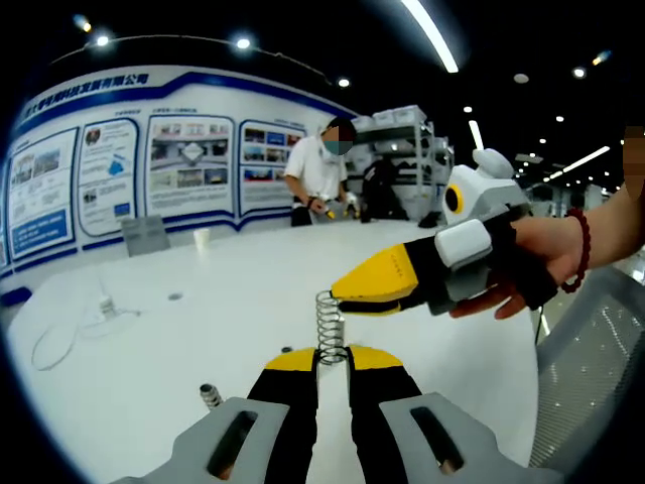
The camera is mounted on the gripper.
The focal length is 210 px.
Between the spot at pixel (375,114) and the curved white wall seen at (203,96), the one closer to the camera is the curved white wall seen at (203,96).
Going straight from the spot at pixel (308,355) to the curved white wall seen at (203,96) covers two hundred fifty-two centimetres.
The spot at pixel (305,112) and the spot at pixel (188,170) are one hundred seventy-six centimetres apart.
